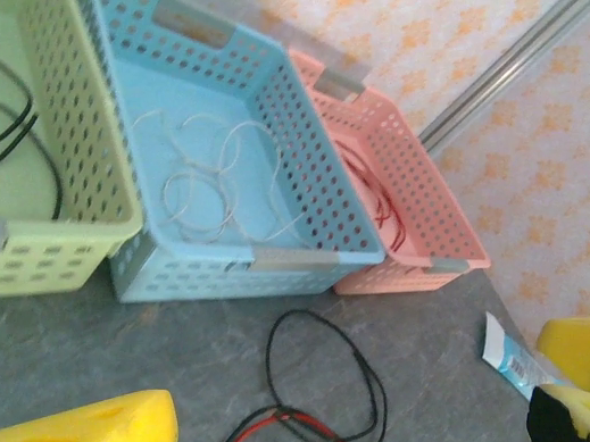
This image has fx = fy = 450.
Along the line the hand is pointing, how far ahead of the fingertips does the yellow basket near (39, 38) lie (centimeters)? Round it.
Approximately 31 centimeters.

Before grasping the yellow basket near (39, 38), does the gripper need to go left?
yes

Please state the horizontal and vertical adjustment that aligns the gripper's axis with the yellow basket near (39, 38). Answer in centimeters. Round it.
Left by 24 centimeters, up by 7 centimeters.

